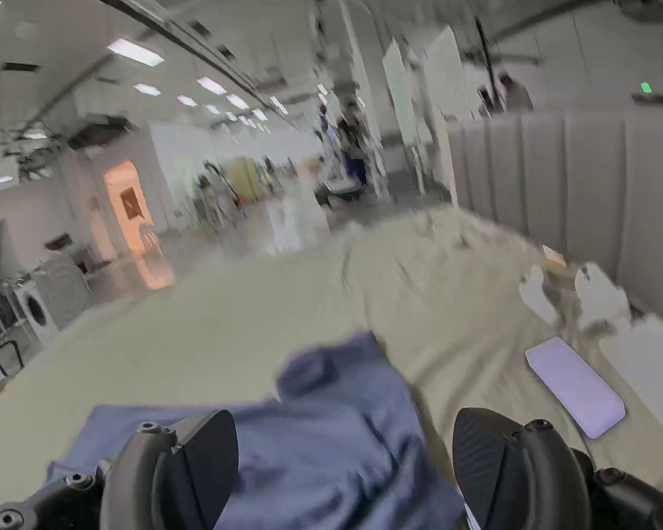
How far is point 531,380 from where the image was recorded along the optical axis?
12.57 inches

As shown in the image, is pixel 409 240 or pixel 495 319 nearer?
pixel 495 319

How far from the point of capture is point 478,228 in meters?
0.852

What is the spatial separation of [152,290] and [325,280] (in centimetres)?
88.5

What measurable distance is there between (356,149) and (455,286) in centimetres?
418.0

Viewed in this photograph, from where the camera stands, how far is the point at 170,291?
108.6cm

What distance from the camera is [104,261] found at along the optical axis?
238.27 inches

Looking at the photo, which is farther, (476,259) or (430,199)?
(430,199)

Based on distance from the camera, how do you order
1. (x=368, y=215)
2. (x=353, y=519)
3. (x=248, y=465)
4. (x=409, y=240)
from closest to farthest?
(x=353, y=519) < (x=248, y=465) < (x=409, y=240) < (x=368, y=215)

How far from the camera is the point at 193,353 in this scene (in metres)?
0.605

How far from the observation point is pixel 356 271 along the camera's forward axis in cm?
80.5

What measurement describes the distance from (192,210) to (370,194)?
4.673 meters

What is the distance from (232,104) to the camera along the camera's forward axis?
667.4 cm

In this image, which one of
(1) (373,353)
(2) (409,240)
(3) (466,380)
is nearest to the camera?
(3) (466,380)

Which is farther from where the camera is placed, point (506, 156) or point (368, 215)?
point (368, 215)

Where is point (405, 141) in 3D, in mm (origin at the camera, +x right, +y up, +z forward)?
(1010, 1737, 3795)

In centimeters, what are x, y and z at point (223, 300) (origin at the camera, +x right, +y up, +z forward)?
(-33.0, -10.4, 84.7)

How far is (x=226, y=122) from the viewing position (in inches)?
266.34

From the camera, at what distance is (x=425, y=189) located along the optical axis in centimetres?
400.9

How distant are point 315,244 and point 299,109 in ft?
23.592

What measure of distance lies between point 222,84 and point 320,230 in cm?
596.5

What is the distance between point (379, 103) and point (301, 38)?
3.603 meters

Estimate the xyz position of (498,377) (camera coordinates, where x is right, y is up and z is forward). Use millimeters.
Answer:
(237, -157, 349)
